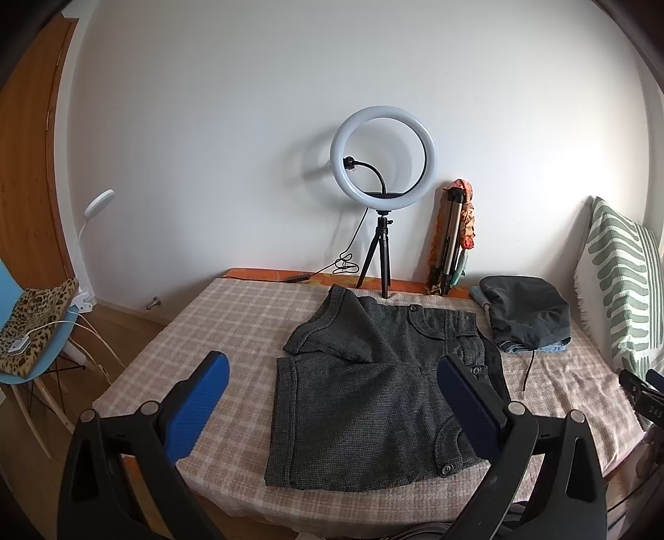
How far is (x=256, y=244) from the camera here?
0.77 metres

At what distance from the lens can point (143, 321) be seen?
1.04 metres

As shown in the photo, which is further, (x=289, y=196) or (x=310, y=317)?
(x=289, y=196)

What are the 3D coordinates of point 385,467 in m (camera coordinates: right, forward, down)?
(0.071, 0.261, 0.243)

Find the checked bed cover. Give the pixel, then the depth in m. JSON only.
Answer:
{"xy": [233, 332], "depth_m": 0.517}

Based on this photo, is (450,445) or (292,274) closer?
(450,445)

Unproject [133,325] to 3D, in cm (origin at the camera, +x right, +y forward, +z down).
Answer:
(-101.7, 101.2, 22.7)

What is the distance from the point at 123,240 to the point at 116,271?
224mm

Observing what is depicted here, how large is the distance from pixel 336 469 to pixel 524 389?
1.281ft

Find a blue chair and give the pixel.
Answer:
[50,356]

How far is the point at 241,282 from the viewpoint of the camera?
0.72 metres

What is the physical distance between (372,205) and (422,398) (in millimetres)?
425

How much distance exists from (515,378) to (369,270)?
0.50 m

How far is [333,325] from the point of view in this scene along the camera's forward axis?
533mm

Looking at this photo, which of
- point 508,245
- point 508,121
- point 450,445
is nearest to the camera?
point 450,445

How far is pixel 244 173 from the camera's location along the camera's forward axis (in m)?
0.67

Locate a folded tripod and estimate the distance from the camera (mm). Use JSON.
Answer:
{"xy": [450, 241], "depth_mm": 611}

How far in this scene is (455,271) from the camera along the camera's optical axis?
641 millimetres

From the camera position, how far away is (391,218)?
67.5cm

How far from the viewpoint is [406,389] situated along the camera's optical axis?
0.38 metres
